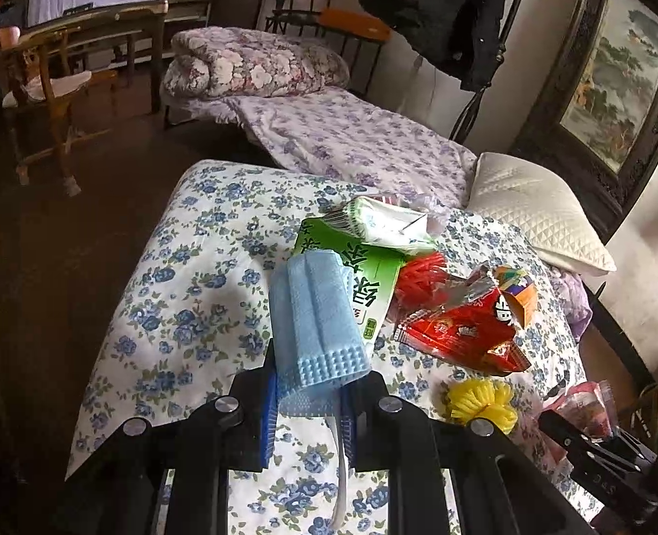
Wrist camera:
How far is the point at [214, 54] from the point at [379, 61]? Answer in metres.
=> Estimated: 1.043m.
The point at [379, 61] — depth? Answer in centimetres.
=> The point at [379, 61] sits about 146.2cm away.
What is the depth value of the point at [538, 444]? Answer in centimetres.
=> 18.2cm, roughly.
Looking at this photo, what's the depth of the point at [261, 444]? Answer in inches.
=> The depth is 2.6in.
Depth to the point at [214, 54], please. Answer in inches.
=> Looks like 32.9in.
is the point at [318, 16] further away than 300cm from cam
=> Nope
